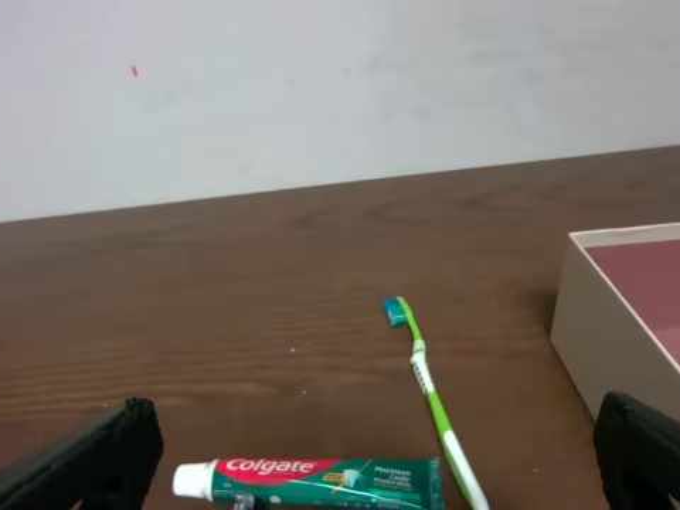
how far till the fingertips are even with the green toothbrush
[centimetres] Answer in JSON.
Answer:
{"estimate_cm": 24.7}
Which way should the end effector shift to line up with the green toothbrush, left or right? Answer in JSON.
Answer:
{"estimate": "right"}
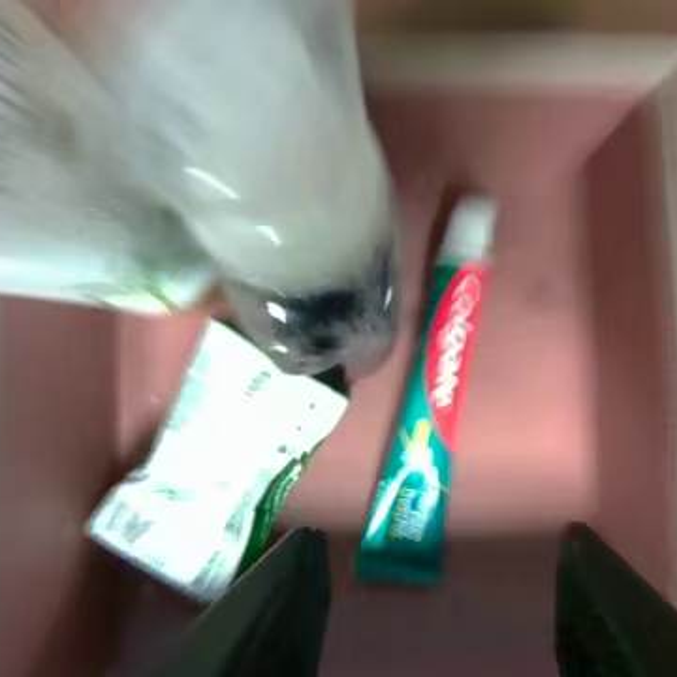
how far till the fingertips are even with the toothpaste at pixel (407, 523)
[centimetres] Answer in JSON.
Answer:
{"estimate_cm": 10.4}
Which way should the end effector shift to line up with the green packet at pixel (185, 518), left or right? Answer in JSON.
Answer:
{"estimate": "left"}
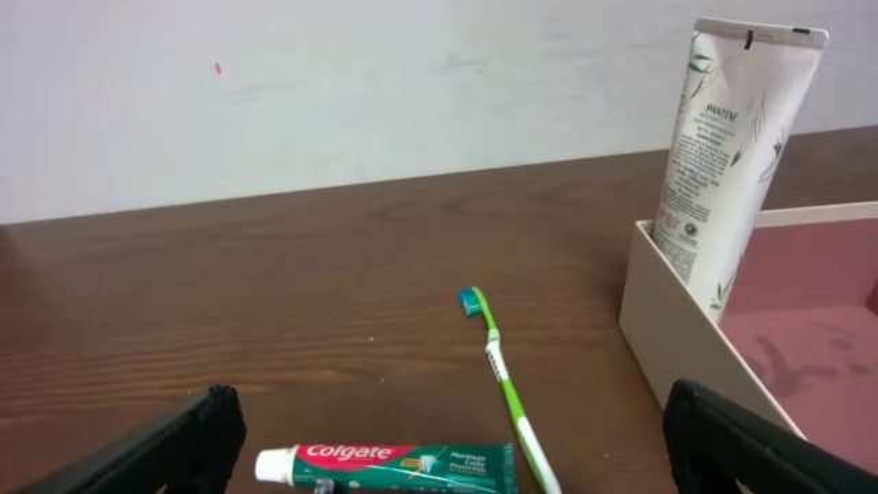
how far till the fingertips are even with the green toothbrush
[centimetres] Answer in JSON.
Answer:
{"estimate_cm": 24.7}
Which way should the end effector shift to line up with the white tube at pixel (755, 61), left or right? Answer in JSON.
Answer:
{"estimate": "right"}
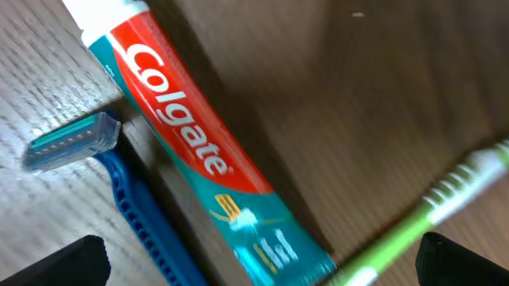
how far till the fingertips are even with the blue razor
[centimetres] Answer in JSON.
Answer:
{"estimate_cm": 2.0}
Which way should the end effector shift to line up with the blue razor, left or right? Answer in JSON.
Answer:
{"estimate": "left"}
